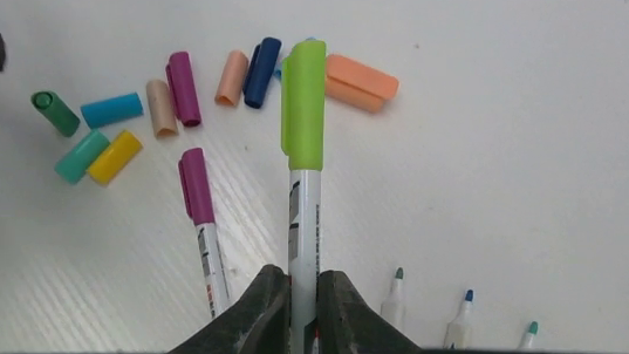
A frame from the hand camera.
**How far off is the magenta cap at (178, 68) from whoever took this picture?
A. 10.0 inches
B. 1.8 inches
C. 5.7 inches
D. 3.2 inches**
A

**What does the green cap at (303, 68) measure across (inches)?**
0.5 inches

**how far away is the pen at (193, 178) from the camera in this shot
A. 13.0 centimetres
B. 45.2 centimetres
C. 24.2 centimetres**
C

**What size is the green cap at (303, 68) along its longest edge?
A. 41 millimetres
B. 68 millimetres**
A

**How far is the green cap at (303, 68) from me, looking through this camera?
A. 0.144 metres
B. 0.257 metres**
A

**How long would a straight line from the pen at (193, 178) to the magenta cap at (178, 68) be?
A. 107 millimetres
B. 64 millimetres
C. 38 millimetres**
B

